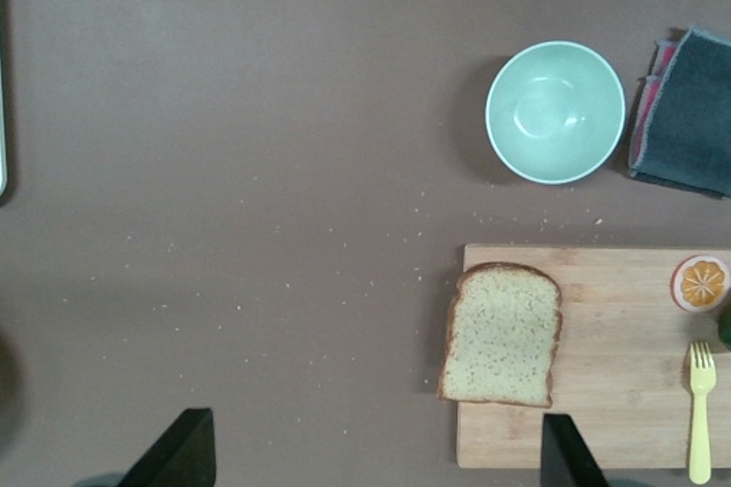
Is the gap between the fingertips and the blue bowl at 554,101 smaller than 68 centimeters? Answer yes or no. yes
